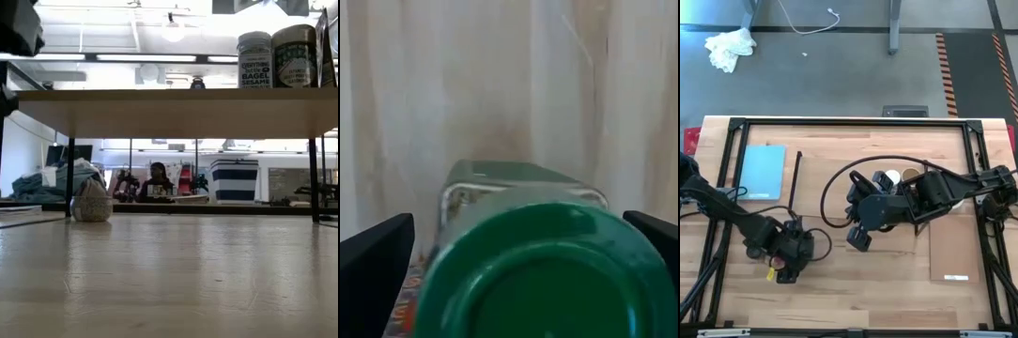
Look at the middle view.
Robot, is the green lid located at 546,276 under 7.6 cm from your finger tips?
Yes.

